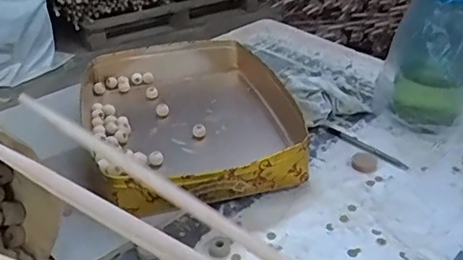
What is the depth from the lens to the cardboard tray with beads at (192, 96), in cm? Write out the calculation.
Opposite edges: (83, 125), (306, 125)
Actual size across the line of sight ≈ 34.2 cm
Apparent size = 306 − 83 = 223 px
Focal length ≈ 490 px
Depth = focal length × actual size ÷ apparent size = 490 × 34.2 ÷ 223 = 75.1 cm
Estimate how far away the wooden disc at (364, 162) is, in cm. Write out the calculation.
Opposite edges: (351, 162), (377, 162)
Actual size across the line of sight ≈ 3.8 cm
Apparent size = 377 − 351 = 26 px
Depth = focal length × actual size ÷ apparent size = 490 × 3.8 ÷ 26 = 71.6 cm
